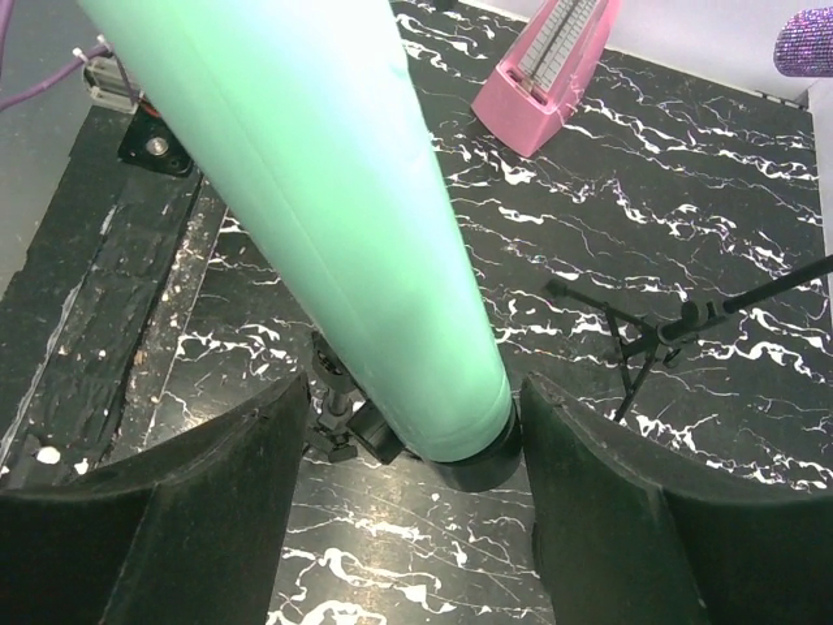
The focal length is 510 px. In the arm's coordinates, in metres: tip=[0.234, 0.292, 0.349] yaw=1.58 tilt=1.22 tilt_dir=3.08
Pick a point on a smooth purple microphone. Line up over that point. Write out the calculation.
Smooth purple microphone: pixel (805, 39)
Where the gripper would land: (412, 385)
Gap right in the image: about 0.232 m
Gap up in the image: about 0.216 m
Image right, in the arm's axes = (cos(yaw), sin(yaw)) = (cos(1.58), sin(1.58)) = (-0.009, 1.000)
Image up, in the arm's axes = (-sin(yaw), cos(yaw)) = (-1.000, -0.009)
Move = gap right * image right + gap up * image up = 0.232 * (-0.009, 1.000) + 0.216 * (-1.000, -0.009) = (-0.218, 0.230) m
Target = tip + move = (0.234, 0.292) + (-0.218, 0.230) = (0.016, 0.522) m
Length of the move = sqrt((-0.218)^2 + 0.230^2) = 0.317 m
Lined up before the move (within 0.02 m)? 0.317 >= 0.02, so no
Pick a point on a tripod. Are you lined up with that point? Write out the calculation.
Tripod: pixel (672, 337)
Where the gripper would land: (412, 385)
Gap right in the image: about 0.279 m
Gap up in the image: about 0.105 m
Image right, in the arm's axes = (cos(yaw), sin(yaw)) = (cos(1.58), sin(1.58)) = (-0.009, 1.000)
Image up, in the arm's axes = (-sin(yaw), cos(yaw)) = (-1.000, -0.009)
Move = gap right * image right + gap up * image up = 0.279 * (-0.009, 1.000) + 0.105 * (-1.000, -0.009) = (-0.108, 0.278) m
Target = tip + move = (0.234, 0.292) + (-0.108, 0.278) = (0.126, 0.570) m
Length of the move = sqrt((-0.108)^2 + 0.278^2) = 0.298 m
Lined up (within 0.02 m)? 0.298 >= 0.02, so no
